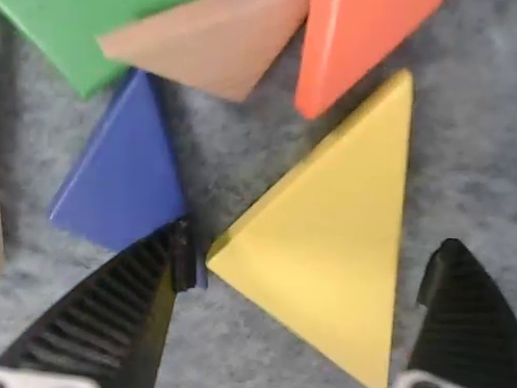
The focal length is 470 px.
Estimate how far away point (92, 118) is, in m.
0.116
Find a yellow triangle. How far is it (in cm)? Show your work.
Position in the image: (344, 218)
Endpoints: (238, 219), (400, 233)
Size in pixels = √((400 - 238)² + (233 - 219)²) = 163 px
Actual size ≈ 4.1 cm
Distance = focal length × actual size / size in pixels = 470 × 4.1 / 163 = 11.8 cm
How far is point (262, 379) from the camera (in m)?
0.158
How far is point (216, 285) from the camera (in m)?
0.140
